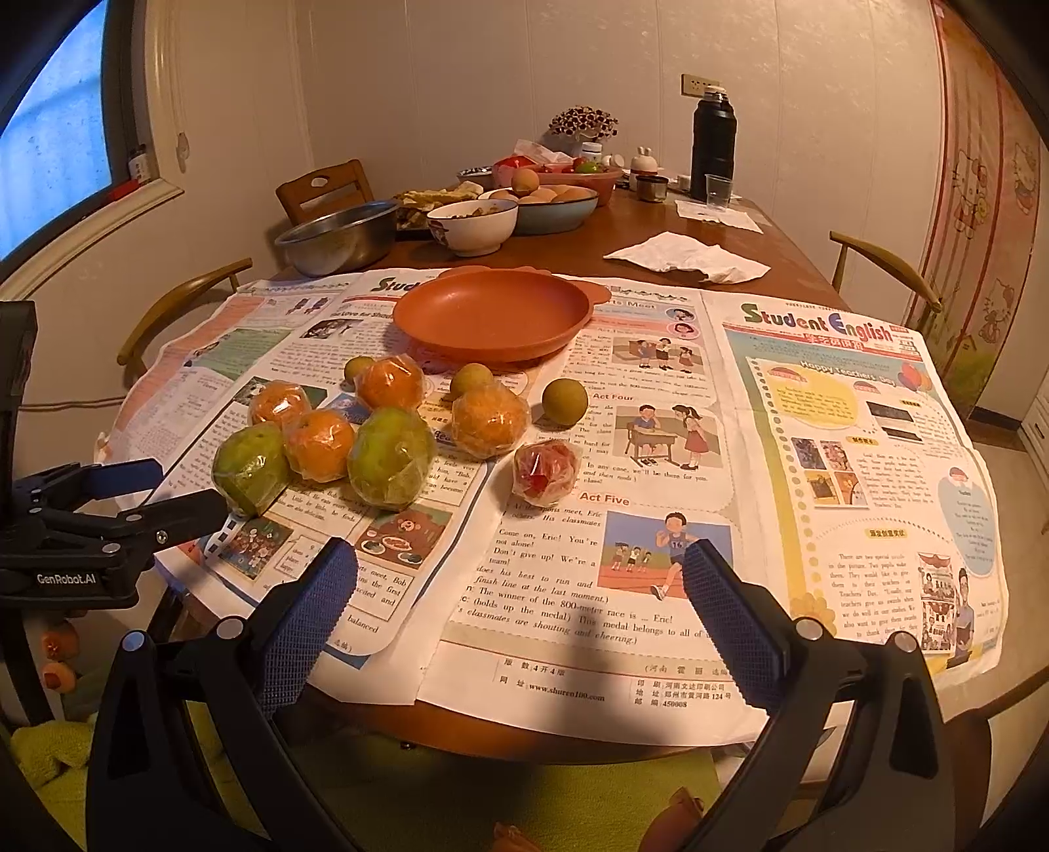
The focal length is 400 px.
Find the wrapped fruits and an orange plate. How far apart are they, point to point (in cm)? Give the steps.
Wrapped fruits: at (390, 459), depth ≈ 17.2 cm
Orange plate: at (492, 314), depth ≈ 32.0 cm
Offset in the image plane ≈ 11.3 cm
Depth offset = 32.0 − 17.2 = 14.8 cm
Distance = √(offset in the image plane² + depth offset²) = √(11.3² + 14.8²) = 18.6 cm
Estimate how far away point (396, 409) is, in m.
0.190
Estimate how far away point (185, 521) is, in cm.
11.2
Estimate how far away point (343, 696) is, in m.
0.118
